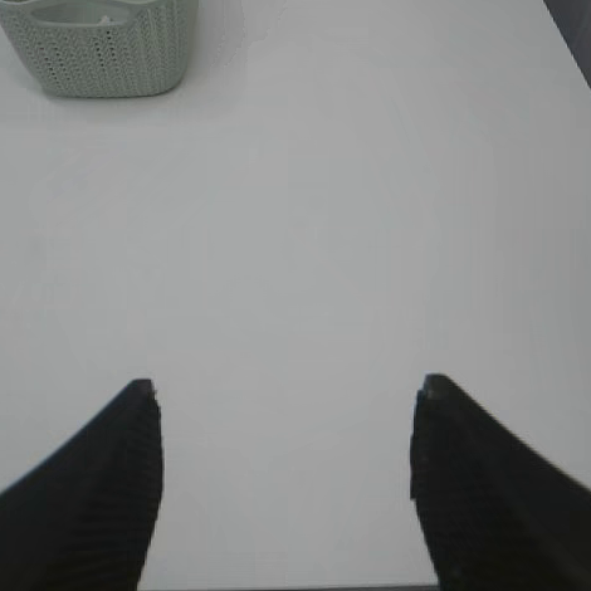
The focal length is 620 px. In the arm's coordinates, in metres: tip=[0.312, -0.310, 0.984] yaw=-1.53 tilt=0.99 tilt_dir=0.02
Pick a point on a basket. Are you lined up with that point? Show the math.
Basket: at (91, 40)
Going straight down, the gripper lands at: (265, 556)
Gap right in the picture ≈ -0.132 m
Gap up in the picture ≈ 0.353 m
Picture right, in the arm's axes = (cos(yaw), sin(yaw)) = (cos(-1.53), sin(-1.53)) = (0.041, -0.999)
Picture up, in the arm's axes = (-sin(yaw), cos(yaw)) = (0.999, 0.041)
Move = gap right × picture right + gap up × picture up = -0.132 × (0.041, -0.999) + 0.353 × (0.999, 0.041) = (0.347, 0.146) m
Goal = tip + move = (0.312, -0.310) + (0.347, 0.146) = (0.659, -0.164) m
Length of the move = √(0.347² + 0.146²) = 0.376 m
Lined up (within 0.02 m)? 0.376 ≥ 0.02, so no
